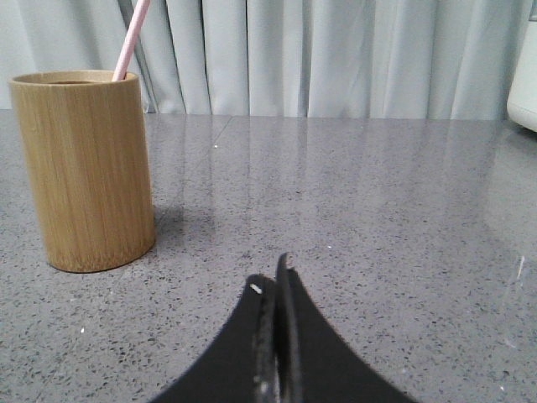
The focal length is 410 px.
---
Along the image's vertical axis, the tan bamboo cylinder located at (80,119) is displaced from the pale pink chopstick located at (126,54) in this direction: down.
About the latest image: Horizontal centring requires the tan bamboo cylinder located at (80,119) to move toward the right.
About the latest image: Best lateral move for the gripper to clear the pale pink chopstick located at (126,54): right.
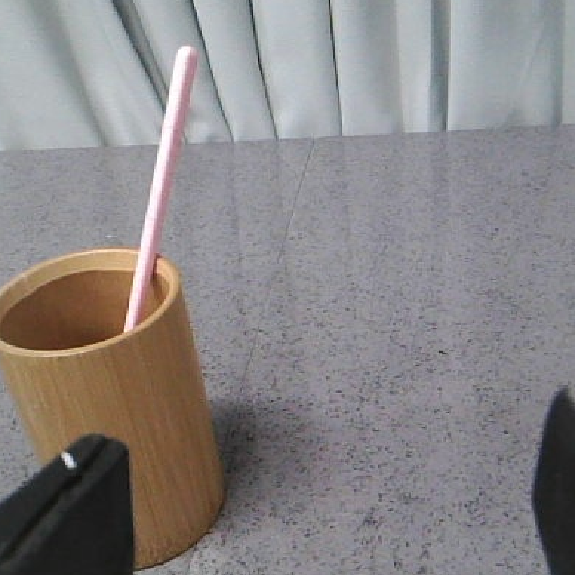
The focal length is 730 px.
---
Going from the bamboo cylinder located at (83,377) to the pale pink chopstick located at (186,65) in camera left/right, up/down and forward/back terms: 3.4 centimeters to the right, 13.0 centimeters up and 3.3 centimeters forward.
